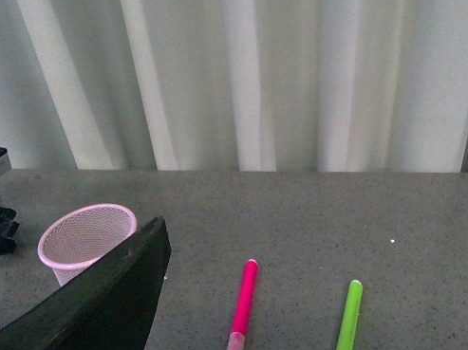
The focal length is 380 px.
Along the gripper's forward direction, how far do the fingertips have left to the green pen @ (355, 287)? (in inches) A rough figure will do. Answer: The green pen @ (355, 287): 8 inches.
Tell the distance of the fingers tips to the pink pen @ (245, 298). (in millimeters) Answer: 344 millimeters, roughly.
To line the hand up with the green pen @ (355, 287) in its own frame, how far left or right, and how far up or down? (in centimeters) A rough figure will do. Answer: The sideways and vertical offset from the gripper's axis to the green pen @ (355, 287) is 7 centimeters to the right and 28 centimeters down.
